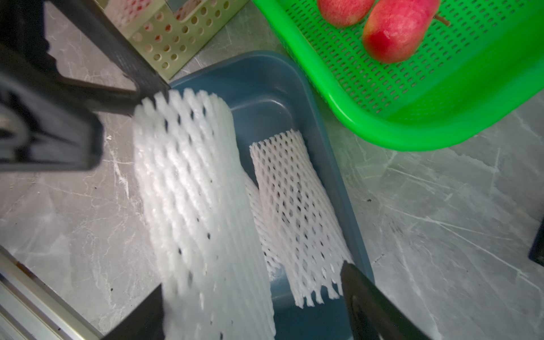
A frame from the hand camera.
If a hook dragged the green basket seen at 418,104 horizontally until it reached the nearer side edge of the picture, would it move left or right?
Right.
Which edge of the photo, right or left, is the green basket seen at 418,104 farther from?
Left.
